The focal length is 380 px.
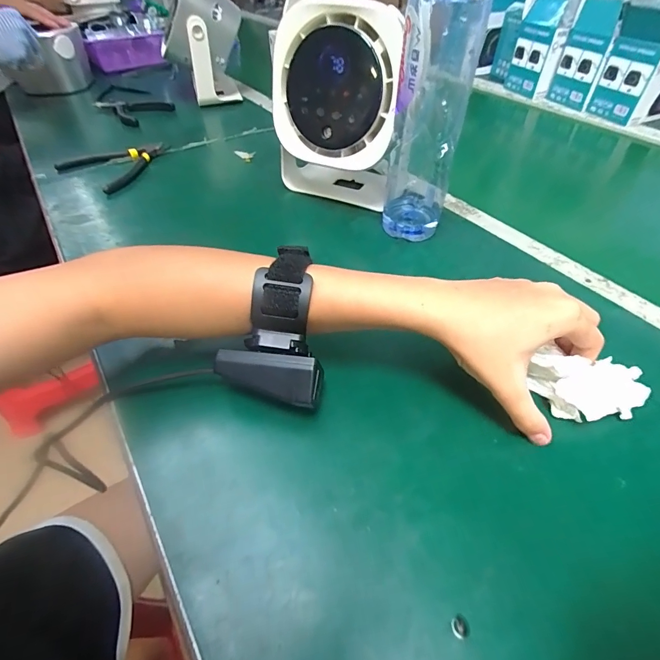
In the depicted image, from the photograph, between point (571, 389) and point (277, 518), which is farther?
point (571, 389)

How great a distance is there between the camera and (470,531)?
0.216 metres

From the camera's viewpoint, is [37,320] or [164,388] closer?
[37,320]

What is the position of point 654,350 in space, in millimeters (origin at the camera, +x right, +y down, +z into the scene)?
(260, 17, 302)

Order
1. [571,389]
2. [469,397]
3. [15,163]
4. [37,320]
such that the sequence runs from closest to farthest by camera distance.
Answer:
1. [37,320]
2. [571,389]
3. [469,397]
4. [15,163]

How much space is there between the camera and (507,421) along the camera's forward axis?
0.265 m

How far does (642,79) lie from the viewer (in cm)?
60.5

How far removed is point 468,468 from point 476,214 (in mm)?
319

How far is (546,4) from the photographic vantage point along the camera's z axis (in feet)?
2.256

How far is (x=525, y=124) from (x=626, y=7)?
20.6cm

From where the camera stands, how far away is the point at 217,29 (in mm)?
653

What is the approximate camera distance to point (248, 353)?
246 millimetres

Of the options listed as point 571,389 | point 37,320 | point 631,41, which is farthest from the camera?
point 631,41

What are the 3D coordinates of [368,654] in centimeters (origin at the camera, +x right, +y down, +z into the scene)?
(1.8, 15.4, 17.8)

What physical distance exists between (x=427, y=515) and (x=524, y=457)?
0.077m

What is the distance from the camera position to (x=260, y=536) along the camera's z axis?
0.213 metres

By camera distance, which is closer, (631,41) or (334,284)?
(334,284)

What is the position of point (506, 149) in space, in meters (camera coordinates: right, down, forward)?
(0.386, -0.396, 0.824)

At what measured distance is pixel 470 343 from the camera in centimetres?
22.2

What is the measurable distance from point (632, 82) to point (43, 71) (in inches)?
42.15

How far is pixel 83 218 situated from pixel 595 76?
2.748 ft

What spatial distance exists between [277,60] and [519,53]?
61.7 cm

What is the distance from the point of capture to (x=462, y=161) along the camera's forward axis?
95.1 centimetres
